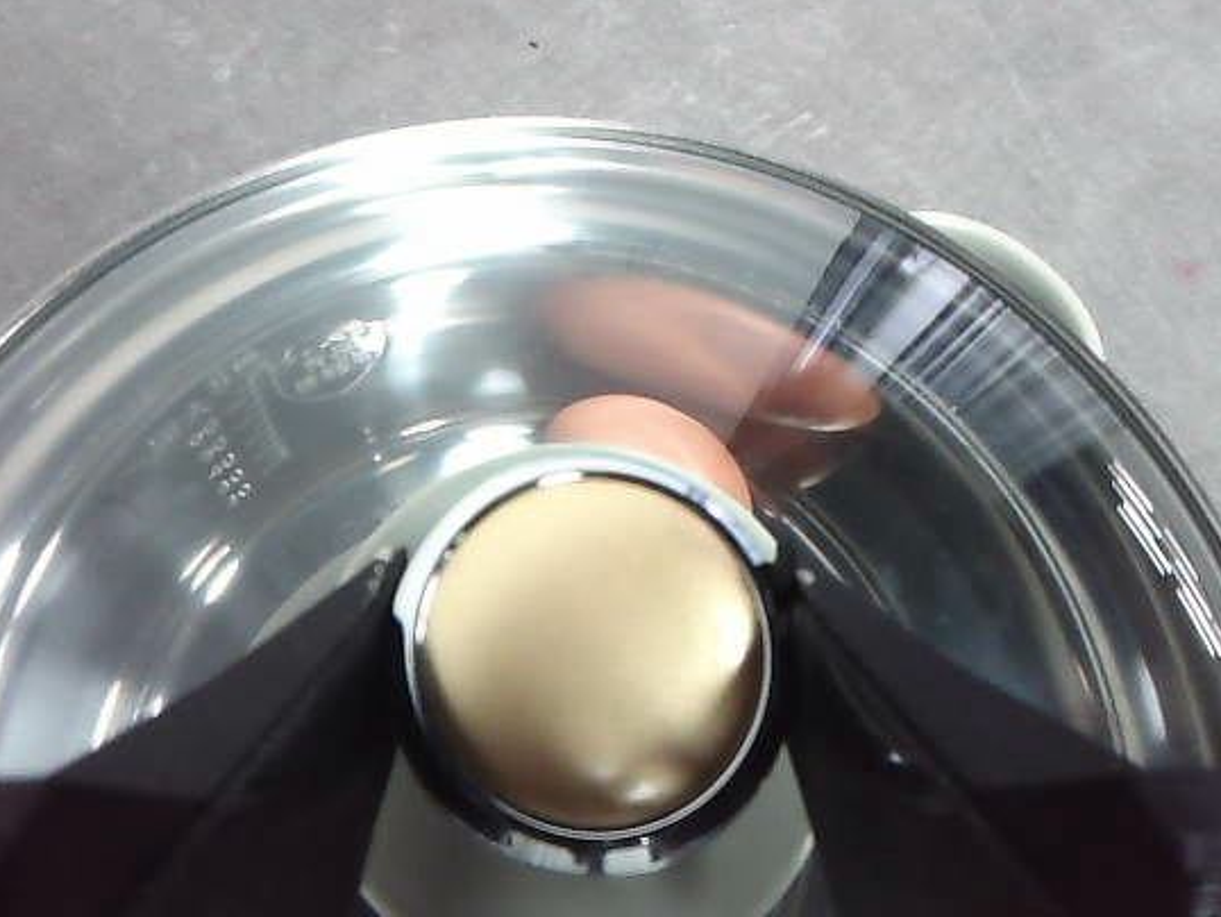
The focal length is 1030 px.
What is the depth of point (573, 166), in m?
0.198
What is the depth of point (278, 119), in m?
0.400
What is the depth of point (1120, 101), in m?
0.447
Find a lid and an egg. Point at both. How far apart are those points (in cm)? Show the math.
Lid: at (368, 321), depth ≈ 19.9 cm
Egg: at (634, 423), depth ≈ 17.9 cm
Gap in the image plane ≈ 5.4 cm
Depth gap = 19.9 − 17.9 = 2.0 cm
Straight-line distance = √(gap in the image plane² + depth gap²) = √(5.4² + 2.0²) = 5.8 cm
